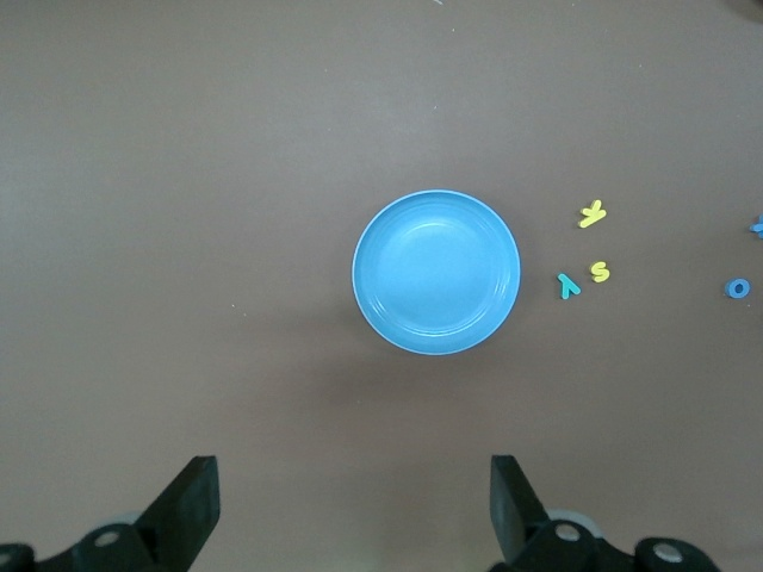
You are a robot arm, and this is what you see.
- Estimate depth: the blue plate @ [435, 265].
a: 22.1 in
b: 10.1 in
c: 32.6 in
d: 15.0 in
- a
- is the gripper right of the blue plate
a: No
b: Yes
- a
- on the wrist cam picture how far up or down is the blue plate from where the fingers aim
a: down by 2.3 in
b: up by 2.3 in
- b
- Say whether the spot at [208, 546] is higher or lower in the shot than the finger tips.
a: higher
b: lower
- b
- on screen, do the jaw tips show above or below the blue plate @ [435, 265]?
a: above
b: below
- b
